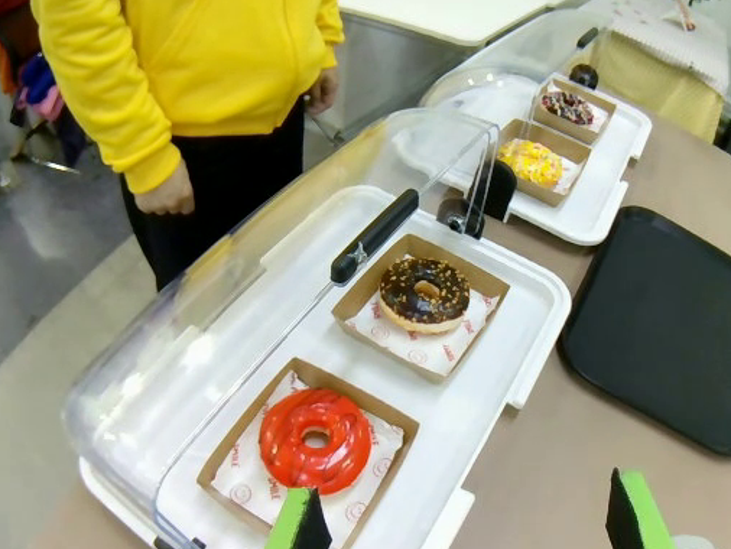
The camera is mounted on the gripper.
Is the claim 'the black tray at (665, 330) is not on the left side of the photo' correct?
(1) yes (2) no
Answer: 1
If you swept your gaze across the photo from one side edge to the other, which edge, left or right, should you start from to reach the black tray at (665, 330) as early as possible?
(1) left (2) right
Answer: 2
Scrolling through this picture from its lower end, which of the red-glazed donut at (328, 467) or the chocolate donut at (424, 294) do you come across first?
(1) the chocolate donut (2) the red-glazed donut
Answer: 2
